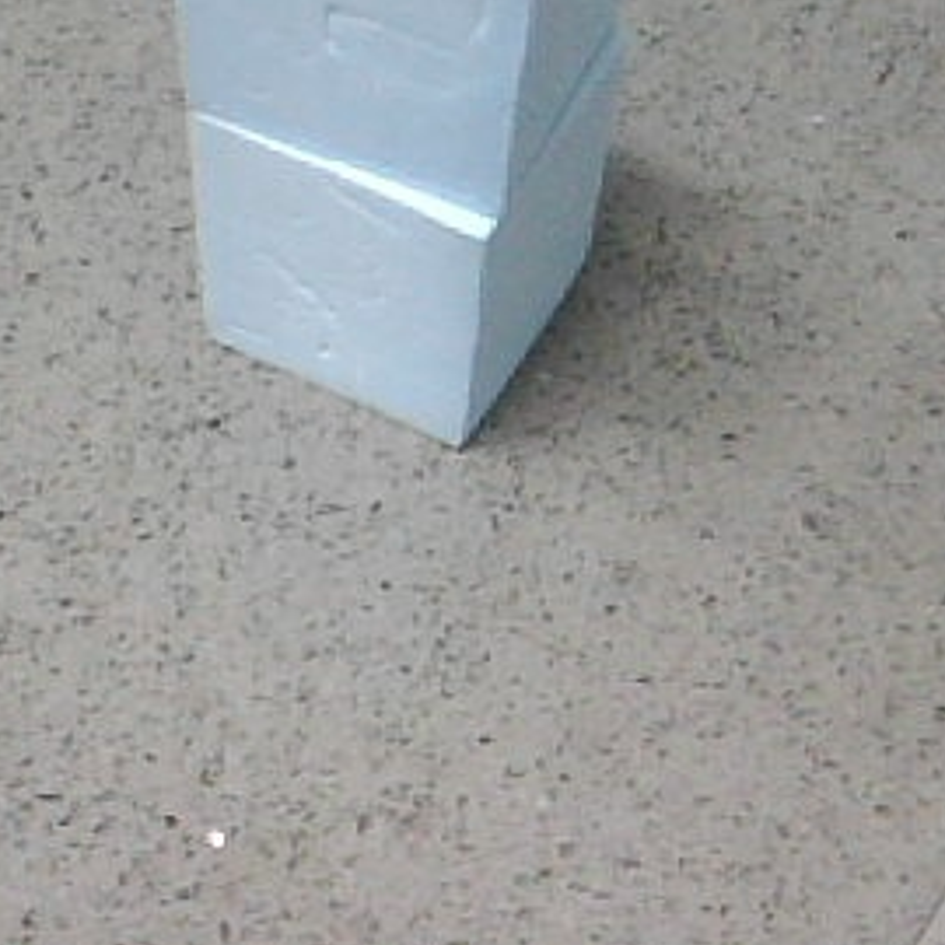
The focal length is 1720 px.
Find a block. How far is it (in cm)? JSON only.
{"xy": [400, 92], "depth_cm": 28.2}
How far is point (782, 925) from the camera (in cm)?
29.7
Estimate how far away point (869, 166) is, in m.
0.38
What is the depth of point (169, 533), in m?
0.33
